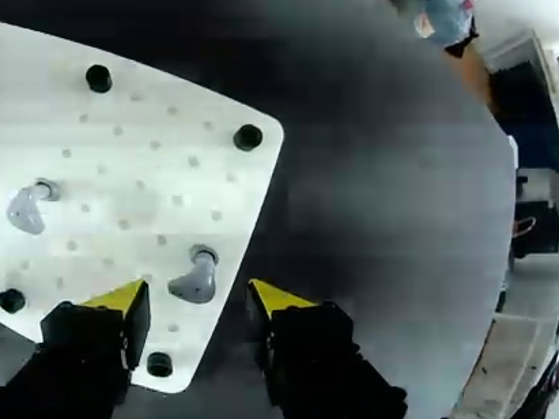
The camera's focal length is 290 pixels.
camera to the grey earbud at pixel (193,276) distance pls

about 10.2cm

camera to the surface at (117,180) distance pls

about 11.7cm

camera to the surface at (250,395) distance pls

about 14.8cm

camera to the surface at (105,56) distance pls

about 11.4cm

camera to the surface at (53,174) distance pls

about 10.4cm

